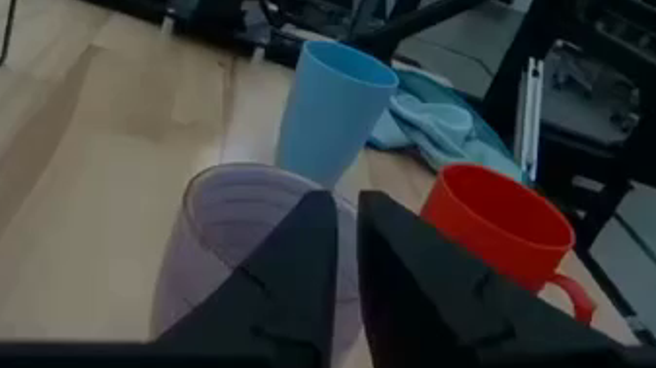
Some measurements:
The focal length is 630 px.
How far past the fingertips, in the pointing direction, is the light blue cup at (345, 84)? 0.338 metres
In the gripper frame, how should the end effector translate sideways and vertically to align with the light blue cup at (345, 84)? 0.021 metres right and 0.077 metres down
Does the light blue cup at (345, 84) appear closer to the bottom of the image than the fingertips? no
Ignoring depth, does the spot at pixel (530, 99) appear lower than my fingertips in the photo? no
